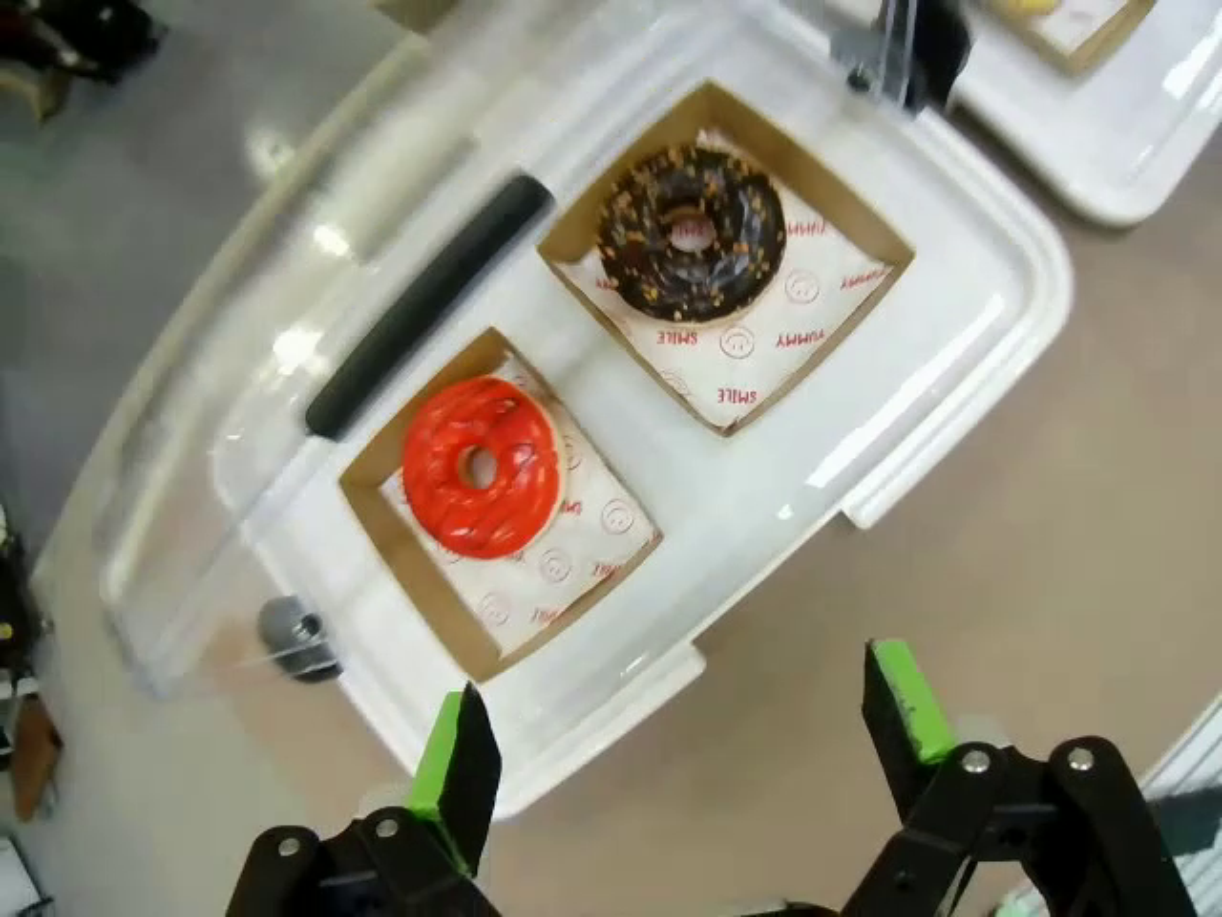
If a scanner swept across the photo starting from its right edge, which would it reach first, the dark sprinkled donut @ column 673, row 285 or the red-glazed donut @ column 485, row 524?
The dark sprinkled donut
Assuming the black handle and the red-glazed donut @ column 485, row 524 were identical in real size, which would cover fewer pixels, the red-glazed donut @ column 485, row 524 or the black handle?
The red-glazed donut
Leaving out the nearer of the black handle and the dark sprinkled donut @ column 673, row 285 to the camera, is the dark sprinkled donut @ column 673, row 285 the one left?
Yes
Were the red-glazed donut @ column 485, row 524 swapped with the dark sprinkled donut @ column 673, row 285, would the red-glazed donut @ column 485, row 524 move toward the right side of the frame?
Yes
